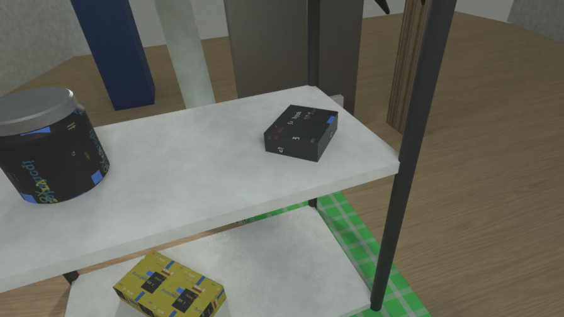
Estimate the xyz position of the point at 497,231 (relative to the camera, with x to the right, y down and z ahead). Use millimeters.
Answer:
(983, 332, 1413)

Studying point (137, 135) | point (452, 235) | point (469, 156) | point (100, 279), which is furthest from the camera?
point (469, 156)

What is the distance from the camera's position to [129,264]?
0.610 m

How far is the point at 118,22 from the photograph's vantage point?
2.336 meters

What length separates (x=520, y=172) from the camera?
5.707 ft

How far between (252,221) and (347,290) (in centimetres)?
26.3

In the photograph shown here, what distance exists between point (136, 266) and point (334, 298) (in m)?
0.355

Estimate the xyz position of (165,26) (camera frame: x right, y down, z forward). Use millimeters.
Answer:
(-246, -278, 652)

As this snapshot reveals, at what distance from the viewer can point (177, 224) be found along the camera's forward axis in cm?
29.1

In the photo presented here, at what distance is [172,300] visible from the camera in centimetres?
50.1

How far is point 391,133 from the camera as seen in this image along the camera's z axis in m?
2.150

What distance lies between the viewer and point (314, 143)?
345 millimetres

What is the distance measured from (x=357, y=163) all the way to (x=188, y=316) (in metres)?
0.354

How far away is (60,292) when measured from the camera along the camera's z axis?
0.584m

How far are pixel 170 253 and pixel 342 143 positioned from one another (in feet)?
1.436

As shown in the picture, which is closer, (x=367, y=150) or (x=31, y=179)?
(x=31, y=179)

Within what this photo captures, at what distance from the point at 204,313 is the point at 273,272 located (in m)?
0.142

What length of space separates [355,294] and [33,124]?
508 mm

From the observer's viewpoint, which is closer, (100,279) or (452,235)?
(100,279)

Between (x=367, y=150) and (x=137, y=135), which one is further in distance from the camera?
(x=137, y=135)

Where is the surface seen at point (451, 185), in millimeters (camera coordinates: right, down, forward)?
(920, 145, 1682)

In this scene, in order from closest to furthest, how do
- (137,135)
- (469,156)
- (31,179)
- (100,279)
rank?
1. (31,179)
2. (137,135)
3. (100,279)
4. (469,156)

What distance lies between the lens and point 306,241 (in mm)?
633
